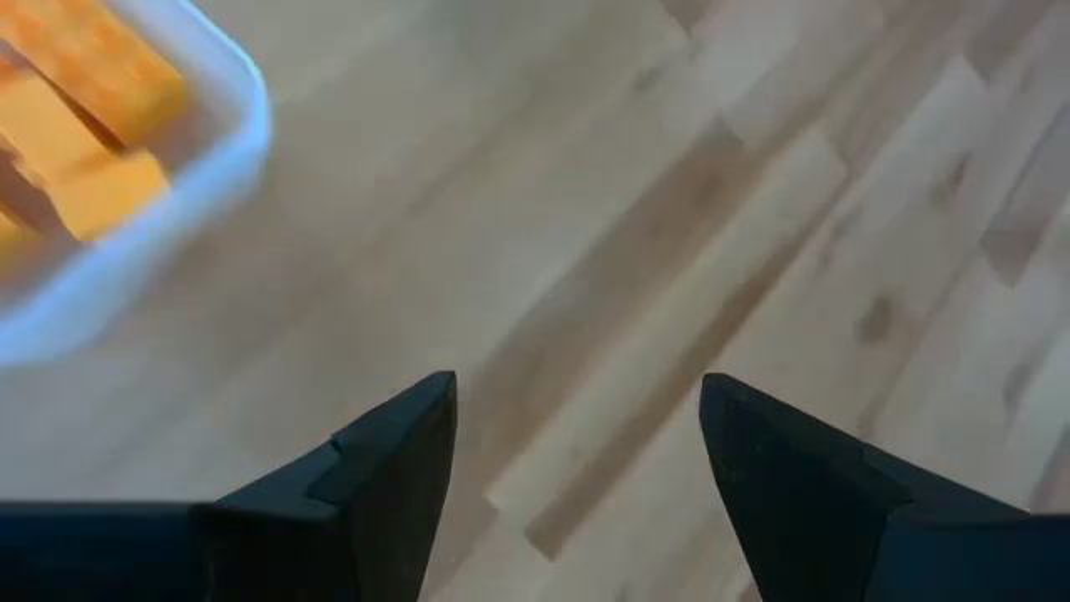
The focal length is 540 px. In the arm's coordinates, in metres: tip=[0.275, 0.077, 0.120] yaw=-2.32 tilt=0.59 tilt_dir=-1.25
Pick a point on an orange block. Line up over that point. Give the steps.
Orange block: pixel (54, 144)
Spot straight below the gripper: (468, 396)
Gap right in the picture ≈ -0.145 m
Gap up in the picture ≈ 0.081 m
Picture right, in the arm's axes = (cos(yaw), sin(yaw)) = (cos(-2.32), sin(-2.32)) = (-0.681, -0.732)
Picture up, in the arm's axes = (-sin(yaw), cos(yaw)) = (0.732, -0.681)
Move = gap right * picture right + gap up * picture up = -0.145 * (-0.681, -0.732) + 0.081 * (0.732, -0.681) = (0.158, 0.051) m
Target = tip + move = (0.275, 0.077) + (0.158, 0.051) = (0.433, 0.128) m
Distance to move = sqrt(0.158^2 + 0.051^2) = 0.166 m
Already lined up (within 0.02 m)? 0.166 >= 0.02, so no
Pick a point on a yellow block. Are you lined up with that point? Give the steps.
Yellow block: pixel (106, 194)
Spot straight below the gripper: (468, 396)
Gap right in the picture ≈ -0.129 m
Gap up in the picture ≈ 0.066 m
Picture right, in the arm's axes = (cos(yaw), sin(yaw)) = (cos(-2.32), sin(-2.32)) = (-0.681, -0.732)
Picture up, in the arm's axes = (-sin(yaw), cos(yaw)) = (0.732, -0.681)
Move = gap right * picture right + gap up * picture up = -0.129 * (-0.681, -0.732) + 0.066 * (0.732, -0.681) = (0.136, 0.049) m
Target = tip + move = (0.275, 0.077) + (0.136, 0.049) = (0.411, 0.126) m
Distance to move = sqrt(0.136^2 + 0.049^2) = 0.145 m
Lined up (within 0.02 m)? 0.145 >= 0.02, so no
